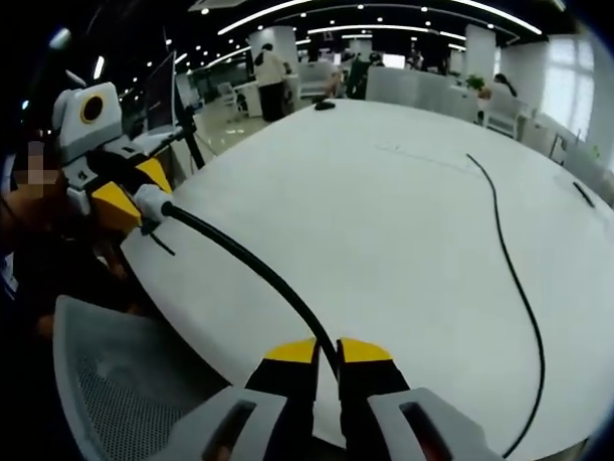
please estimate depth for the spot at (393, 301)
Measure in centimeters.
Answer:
It's 22.5cm away.
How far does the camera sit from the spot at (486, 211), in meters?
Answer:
The depth is 0.299m.
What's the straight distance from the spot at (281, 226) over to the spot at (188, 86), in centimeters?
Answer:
About 583.7cm apart.
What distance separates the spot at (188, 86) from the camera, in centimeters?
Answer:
Somewhere near 380.7cm.
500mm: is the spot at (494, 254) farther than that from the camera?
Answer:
No
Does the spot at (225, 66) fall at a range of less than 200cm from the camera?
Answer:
No
